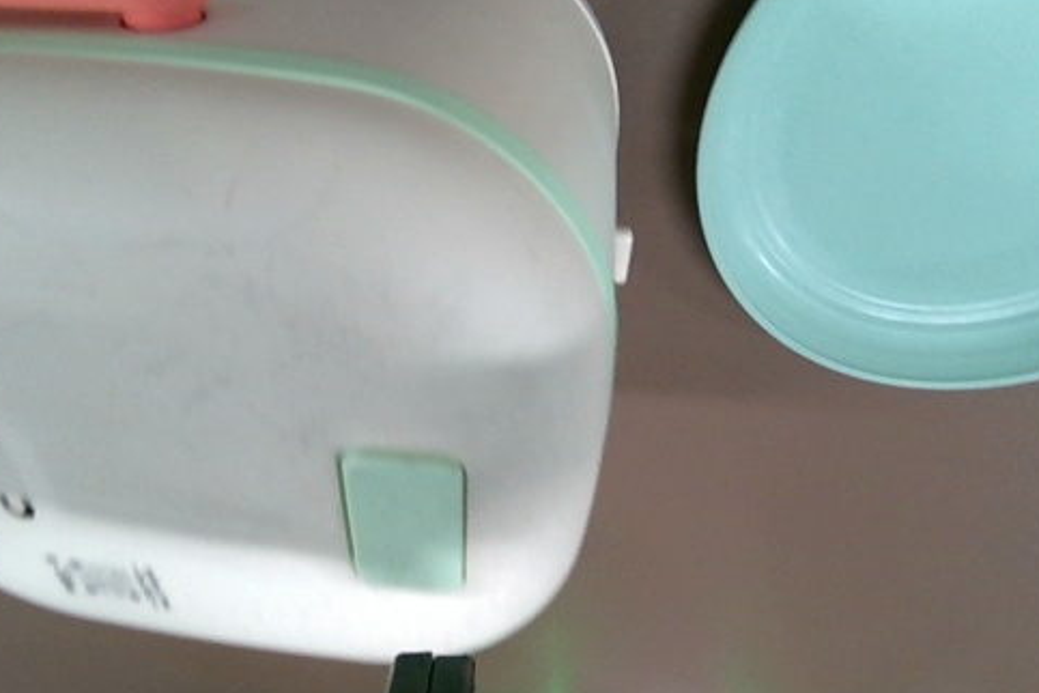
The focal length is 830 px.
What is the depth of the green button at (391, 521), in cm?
18.0
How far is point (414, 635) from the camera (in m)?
0.207
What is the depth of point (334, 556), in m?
0.186
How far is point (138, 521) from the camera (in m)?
0.188
